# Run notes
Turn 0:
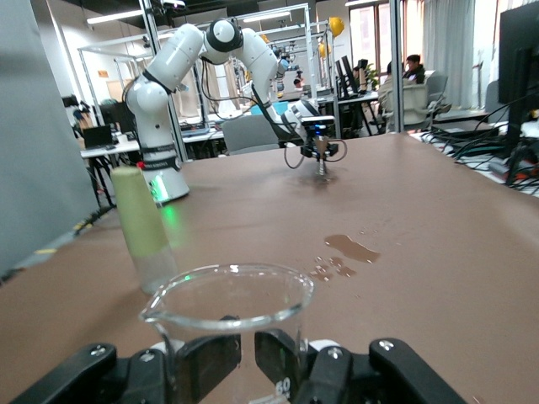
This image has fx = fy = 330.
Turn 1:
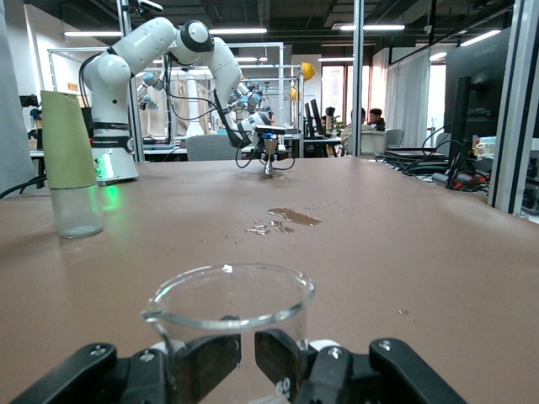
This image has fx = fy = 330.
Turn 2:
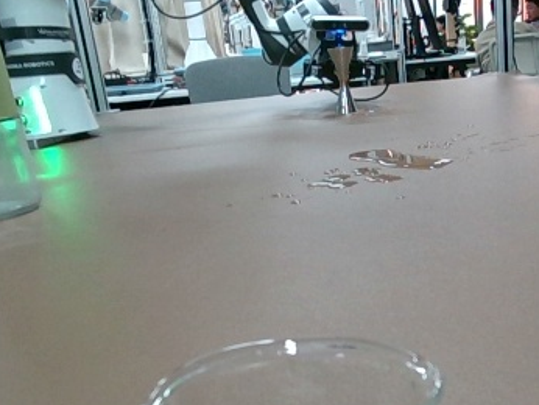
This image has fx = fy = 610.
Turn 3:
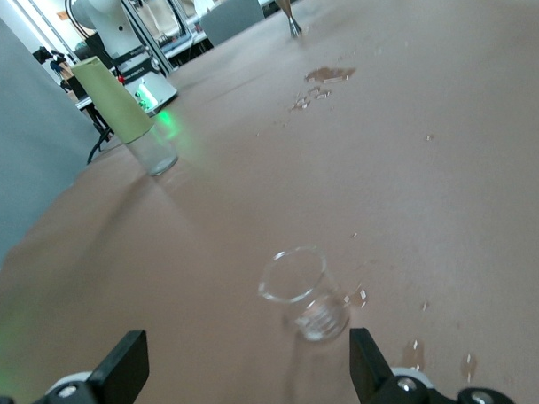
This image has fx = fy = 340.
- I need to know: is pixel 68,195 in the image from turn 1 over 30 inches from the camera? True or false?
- False.
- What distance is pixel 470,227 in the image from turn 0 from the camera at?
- The camera sees pixel 470,227 in the image from turn 0 at a depth of 26.0 inches.
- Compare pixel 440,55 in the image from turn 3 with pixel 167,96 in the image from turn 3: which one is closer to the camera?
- Checking pixel 440,55 in the image from turn 3 against pixel 167,96 in the image from turn 3, the one with less depth is pixel 440,55 in the image from turn 3.
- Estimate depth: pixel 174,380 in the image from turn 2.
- The picture puts pixel 174,380 in the image from turn 2 at a depth of 5.6 inches.
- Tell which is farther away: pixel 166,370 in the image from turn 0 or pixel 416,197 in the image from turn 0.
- Between pixel 166,370 in the image from turn 0 and pixel 416,197 in the image from turn 0, the object deeper in the scene is pixel 416,197 in the image from turn 0.
